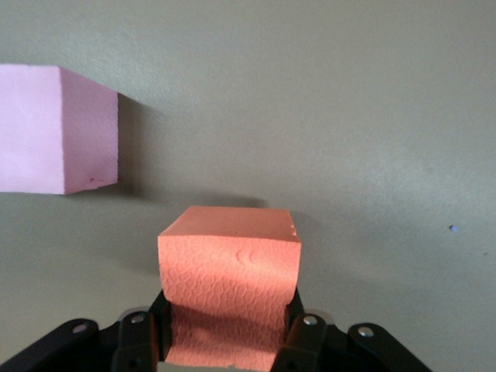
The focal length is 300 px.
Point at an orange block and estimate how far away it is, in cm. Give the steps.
Location: (229, 260)
Edge pixels: (162, 285), (294, 291)
Apparent size = sqrt((294 - 162)**2 + (291 - 285)**2) = 132 px
Physical size ~ 5.5 cm
Depth = focal length * physical size / apparent size = 300 * 5.5 / 132 = 12.5 cm
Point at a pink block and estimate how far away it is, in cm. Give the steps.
Location: (57, 114)
Edge pixels: (58, 67), (58, 193)
Apparent size = 193 - 67 = 126 px
Physical size ~ 5.8 cm
Depth = focal length * physical size / apparent size = 300 * 5.8 / 126 = 13.8 cm
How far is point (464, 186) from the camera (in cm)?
20.3
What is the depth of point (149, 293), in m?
0.213
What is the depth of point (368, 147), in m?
0.199
